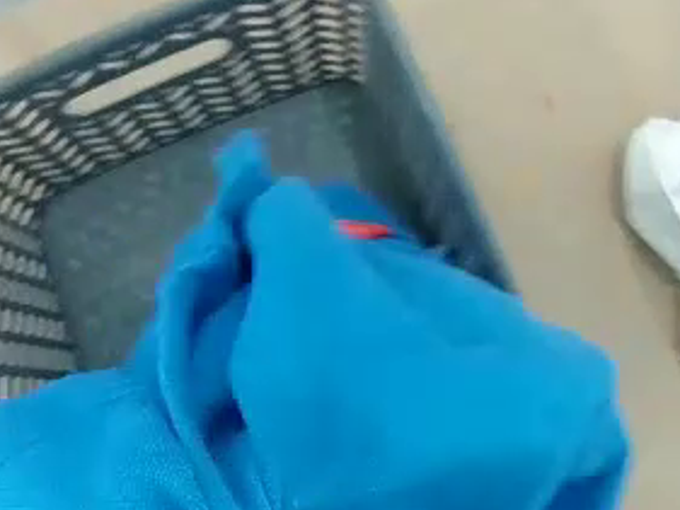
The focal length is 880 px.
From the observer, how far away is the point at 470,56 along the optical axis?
48.1cm

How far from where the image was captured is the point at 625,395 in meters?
0.441

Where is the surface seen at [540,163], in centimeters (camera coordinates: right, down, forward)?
(10.9, -5.1, 46.7)

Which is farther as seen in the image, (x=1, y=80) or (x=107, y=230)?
(x=107, y=230)

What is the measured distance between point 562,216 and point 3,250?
0.957ft

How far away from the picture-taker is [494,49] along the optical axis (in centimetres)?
48.1

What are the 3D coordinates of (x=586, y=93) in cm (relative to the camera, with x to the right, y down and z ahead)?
(13.8, -9.1, 47.2)

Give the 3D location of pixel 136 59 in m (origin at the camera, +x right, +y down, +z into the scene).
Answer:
(-0.091, -0.090, 0.383)

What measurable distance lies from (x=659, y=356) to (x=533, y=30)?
193 mm

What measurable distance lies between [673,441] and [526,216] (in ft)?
0.471

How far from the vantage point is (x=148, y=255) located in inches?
18.43

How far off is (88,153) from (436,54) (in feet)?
0.653

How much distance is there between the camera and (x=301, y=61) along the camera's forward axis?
44.7cm

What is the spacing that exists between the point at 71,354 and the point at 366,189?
0.182 meters

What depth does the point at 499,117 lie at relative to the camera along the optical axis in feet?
1.554

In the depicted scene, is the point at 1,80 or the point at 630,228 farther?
the point at 630,228

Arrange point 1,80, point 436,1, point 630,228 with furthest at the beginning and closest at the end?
point 436,1, point 630,228, point 1,80

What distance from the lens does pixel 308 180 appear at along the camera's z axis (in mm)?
471

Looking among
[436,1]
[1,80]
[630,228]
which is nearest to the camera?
[1,80]

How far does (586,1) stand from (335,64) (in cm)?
15.5

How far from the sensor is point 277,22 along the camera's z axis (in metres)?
0.400

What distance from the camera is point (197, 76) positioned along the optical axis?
1.382 feet
